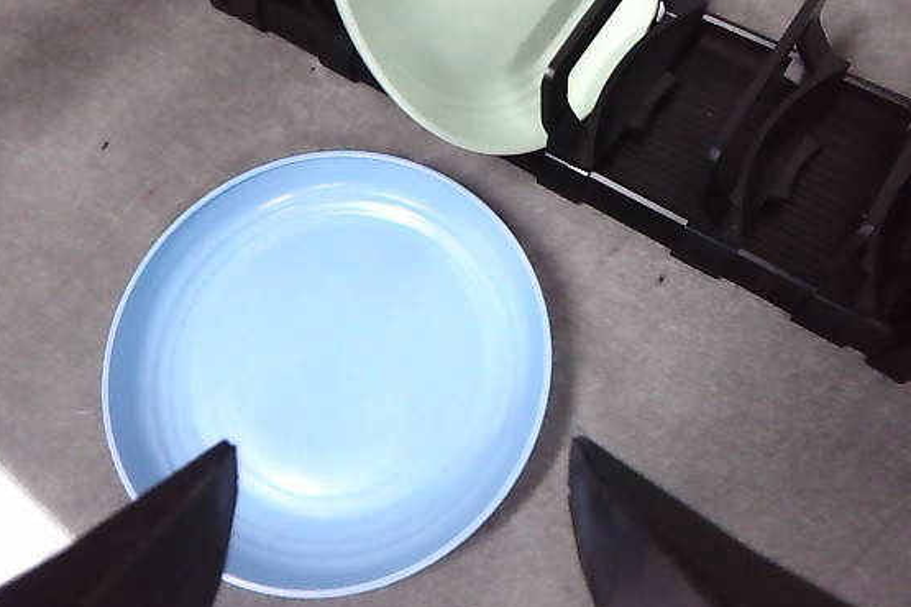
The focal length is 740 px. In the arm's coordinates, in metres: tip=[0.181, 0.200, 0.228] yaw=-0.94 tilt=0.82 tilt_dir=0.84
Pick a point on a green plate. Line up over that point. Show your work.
Green plate: at (471, 10)
Where the gripper would land: (498, 559)
Gap right in the image ≈ 0.003 m
Gap up in the image ≈ 0.227 m
Image right, in the arm's axes = (cos(yaw), sin(yaw)) = (cos(-0.94), sin(-0.94)) = (0.590, -0.808)
Image up, in the arm's axes = (-sin(yaw), cos(yaw)) = (0.808, 0.590)
Move = gap right × image right + gap up × image up = 0.003 × (0.590, -0.808) + 0.227 × (0.808, 0.590) = (0.185, 0.132) m
New position = tip + move = (0.181, 0.200) + (0.185, 0.132) = (0.366, 0.332) m
Length of the move = √(0.185² + 0.132²) = 0.227 m
Lined up already (within 0.02 m)? 0.227 ≥ 0.02, so no
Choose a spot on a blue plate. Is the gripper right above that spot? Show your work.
Blue plate: at (329, 361)
Where the gripper would land: (498, 559)
Gap right in the image ≈ -0.073 m
Gap up in the image ≈ 0.084 m
Image right, in the arm's axes = (cos(yaw), sin(yaw)) = (cos(-0.94), sin(-0.94)) = (0.590, -0.808)
Image up, in the arm's axes = (-sin(yaw), cos(yaw)) = (0.808, 0.590)
Move = gap right × image right + gap up × image up = -0.073 × (0.590, -0.808) + 0.084 × (0.808, 0.590) = (0.025, 0.109) m
New position = tip + move = (0.181, 0.200) + (0.025, 0.109) = (0.206, 0.309) m
Length of the move = √(0.025² + 0.109²) = 0.112 m
Lined up (within 0.02 m)? 0.112 ≥ 0.02, so no
